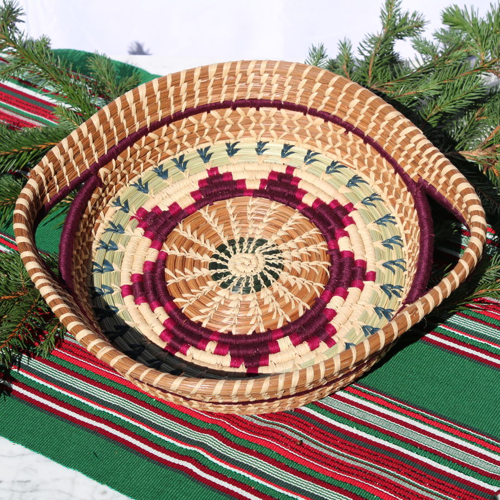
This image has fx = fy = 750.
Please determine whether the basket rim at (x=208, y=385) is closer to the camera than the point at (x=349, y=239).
Yes.
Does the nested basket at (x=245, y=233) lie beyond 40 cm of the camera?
Yes.
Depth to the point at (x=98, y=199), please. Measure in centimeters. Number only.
64.4
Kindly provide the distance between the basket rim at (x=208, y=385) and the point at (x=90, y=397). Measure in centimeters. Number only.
15.4
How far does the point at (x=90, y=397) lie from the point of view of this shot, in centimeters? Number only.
60.9
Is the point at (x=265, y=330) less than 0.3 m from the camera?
No.
